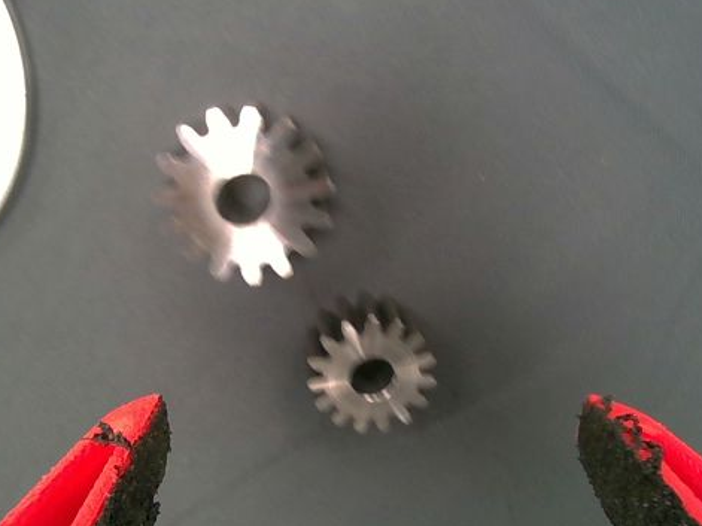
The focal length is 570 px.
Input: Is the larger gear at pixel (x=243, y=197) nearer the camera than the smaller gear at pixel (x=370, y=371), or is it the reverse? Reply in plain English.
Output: The larger gear is closer to the camera.
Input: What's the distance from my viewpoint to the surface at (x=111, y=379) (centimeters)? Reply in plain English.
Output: About 20.1 centimeters from the camera.
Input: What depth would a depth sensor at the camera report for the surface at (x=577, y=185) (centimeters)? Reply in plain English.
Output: About 19.1 centimeters from the camera.
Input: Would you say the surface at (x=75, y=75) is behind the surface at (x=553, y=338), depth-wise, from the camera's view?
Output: No
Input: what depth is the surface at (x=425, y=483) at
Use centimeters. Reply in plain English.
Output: 22.7 centimeters or so.
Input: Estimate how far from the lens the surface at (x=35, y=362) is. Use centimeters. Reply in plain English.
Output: Roughly 19.5 centimeters.
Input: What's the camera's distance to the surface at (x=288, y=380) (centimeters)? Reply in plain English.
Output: About 20.8 centimeters.
